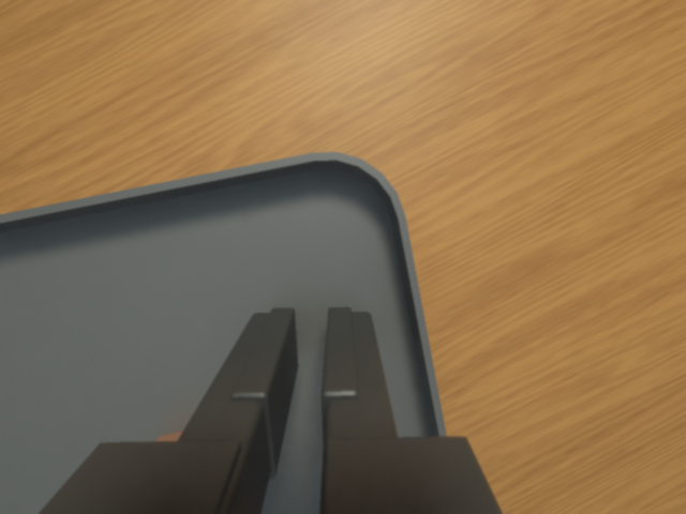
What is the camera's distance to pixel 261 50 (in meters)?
0.105

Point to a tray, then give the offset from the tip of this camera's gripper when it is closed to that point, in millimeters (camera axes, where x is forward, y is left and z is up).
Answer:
(179, 301), offset (6, 51, 12)

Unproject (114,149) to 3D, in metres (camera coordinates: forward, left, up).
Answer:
(0.105, 0.084, 0.040)

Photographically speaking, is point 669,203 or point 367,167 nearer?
point 367,167

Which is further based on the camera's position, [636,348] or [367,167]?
[636,348]

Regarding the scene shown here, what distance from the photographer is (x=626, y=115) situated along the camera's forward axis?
112mm

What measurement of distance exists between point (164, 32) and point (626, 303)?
207 mm

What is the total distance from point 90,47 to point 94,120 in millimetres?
25

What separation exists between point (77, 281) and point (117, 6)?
99mm

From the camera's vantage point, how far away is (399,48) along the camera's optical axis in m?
0.107

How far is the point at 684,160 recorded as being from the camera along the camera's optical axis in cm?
11.4

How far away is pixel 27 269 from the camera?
0.104 meters

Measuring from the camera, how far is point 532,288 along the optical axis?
0.379 feet

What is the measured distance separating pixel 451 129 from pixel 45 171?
0.152 m

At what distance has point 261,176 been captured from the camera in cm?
9.9

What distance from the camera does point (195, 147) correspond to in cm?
10.6

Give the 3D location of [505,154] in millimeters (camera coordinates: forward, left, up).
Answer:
(111, -63, 40)
